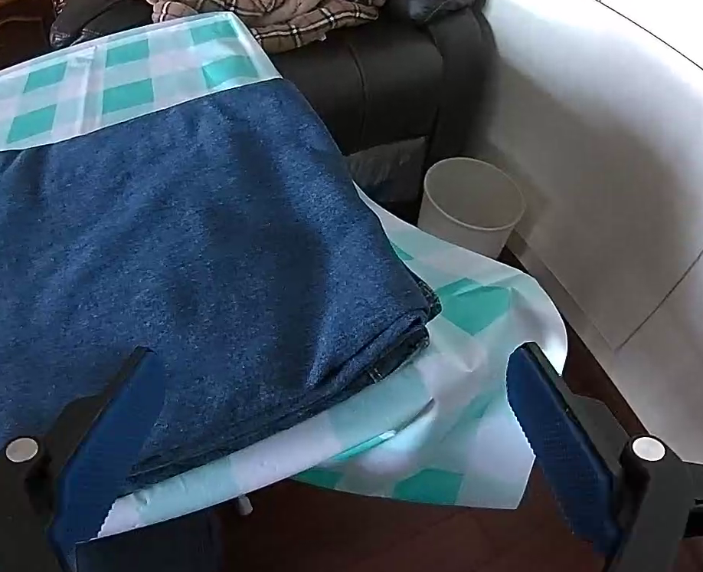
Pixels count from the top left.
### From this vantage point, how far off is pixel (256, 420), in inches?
8.7

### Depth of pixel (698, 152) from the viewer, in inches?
24.0

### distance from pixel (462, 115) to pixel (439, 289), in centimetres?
78.9

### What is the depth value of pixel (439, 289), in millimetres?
341

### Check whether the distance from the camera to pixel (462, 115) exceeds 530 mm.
Yes.

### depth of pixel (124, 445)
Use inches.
3.4

